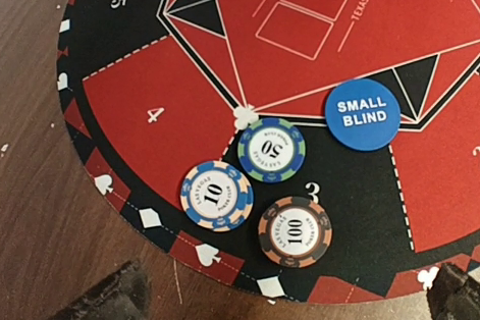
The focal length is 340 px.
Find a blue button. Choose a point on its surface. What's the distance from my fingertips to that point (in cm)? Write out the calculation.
Where the fingertips would meet: pixel (289, 288), depth ≈ 9.3 cm
Blue button: pixel (363, 110), depth ≈ 21.2 cm
Forward = object depth − fingertip depth = 21.2 − 9.3 = 11.9 cm
Right of the fingertips ≈ 4.8 cm
Down from the fingertips ≈ -5.3 cm
Straight-line distance = √(forward² + right² + down²) = √(11.9² + 4.8² + (-5.3)²) = 13.9 cm
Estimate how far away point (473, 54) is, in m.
0.23
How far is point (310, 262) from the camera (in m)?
0.17
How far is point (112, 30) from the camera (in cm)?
24.8
